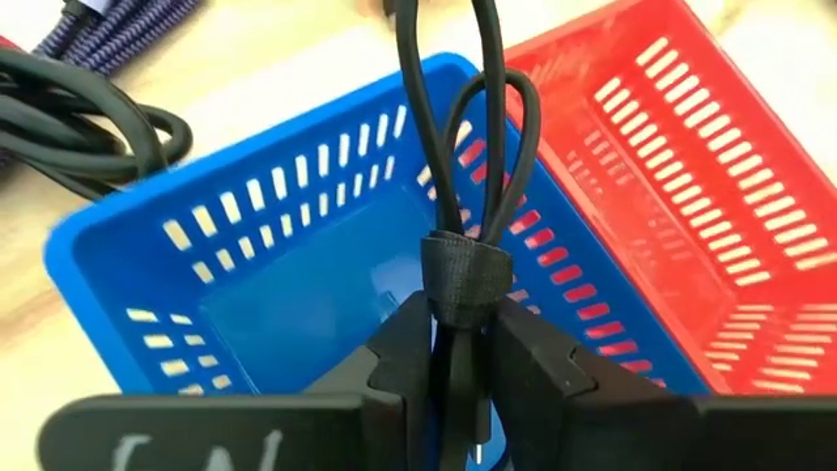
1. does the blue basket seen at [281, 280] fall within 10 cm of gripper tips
Yes
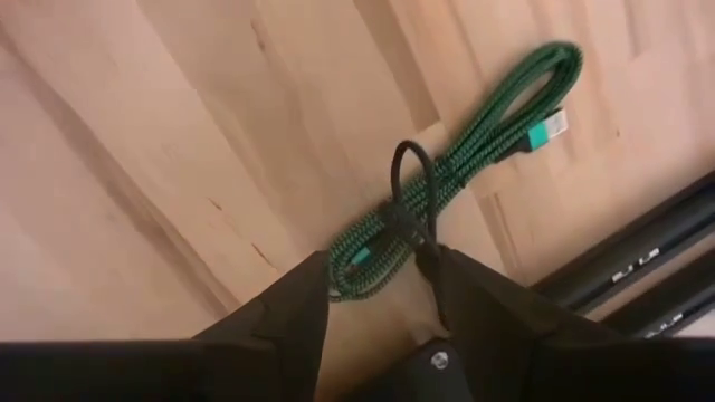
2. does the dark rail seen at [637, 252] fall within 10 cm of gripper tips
No
